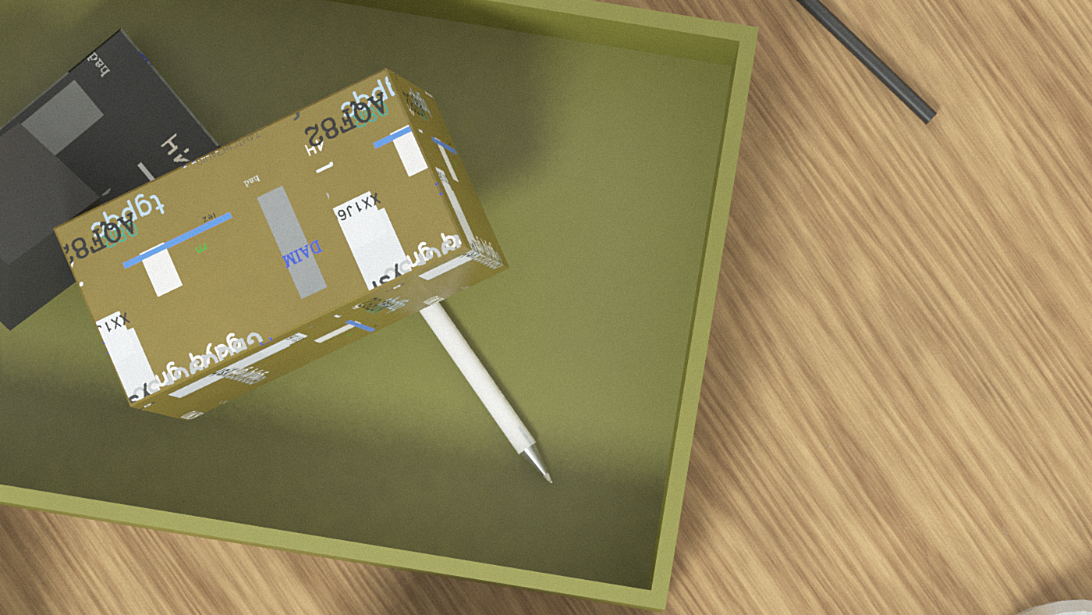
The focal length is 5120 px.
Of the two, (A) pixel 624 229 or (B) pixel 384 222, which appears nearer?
(B) pixel 384 222

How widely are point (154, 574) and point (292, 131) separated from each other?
0.195 meters

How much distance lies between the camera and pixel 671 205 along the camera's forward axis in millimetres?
1808

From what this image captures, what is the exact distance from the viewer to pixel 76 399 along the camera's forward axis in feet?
5.915

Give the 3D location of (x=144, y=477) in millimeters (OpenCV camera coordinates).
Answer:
(-141, 60, 1801)

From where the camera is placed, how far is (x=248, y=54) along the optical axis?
1811 millimetres

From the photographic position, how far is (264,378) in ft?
5.757

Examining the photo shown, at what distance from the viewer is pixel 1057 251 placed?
5.936 ft

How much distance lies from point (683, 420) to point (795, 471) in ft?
0.285

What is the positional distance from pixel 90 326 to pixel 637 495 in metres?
0.202

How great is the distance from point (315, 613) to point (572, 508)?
0.098 m

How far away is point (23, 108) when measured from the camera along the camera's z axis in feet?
5.852

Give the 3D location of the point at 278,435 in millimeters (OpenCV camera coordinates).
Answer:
(-94, 45, 1802)

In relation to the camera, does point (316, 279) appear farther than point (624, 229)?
No

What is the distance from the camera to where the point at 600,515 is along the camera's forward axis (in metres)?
1.800

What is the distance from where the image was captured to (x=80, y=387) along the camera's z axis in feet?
5.916
